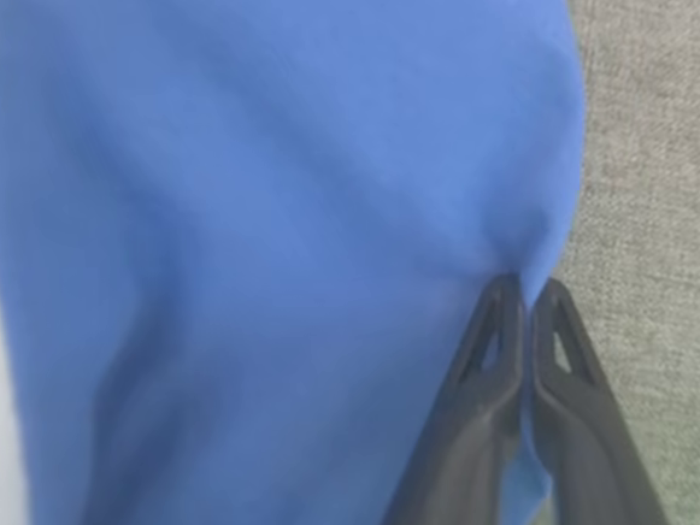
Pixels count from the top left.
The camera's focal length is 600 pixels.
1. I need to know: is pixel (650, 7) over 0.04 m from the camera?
Yep
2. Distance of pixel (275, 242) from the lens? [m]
0.101 m
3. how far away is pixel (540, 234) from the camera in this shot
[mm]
93 mm
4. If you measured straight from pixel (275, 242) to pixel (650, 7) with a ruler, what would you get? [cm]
7.5 cm
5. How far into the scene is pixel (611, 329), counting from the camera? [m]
0.091 m
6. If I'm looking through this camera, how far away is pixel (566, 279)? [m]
0.094 m
